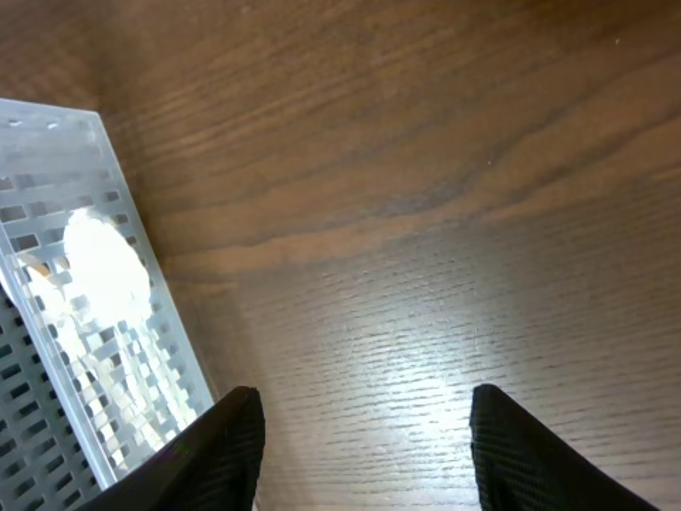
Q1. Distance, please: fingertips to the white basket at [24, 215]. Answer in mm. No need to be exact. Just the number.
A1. 192

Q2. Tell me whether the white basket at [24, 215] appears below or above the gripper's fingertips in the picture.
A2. above

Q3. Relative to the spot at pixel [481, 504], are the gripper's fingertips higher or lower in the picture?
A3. higher

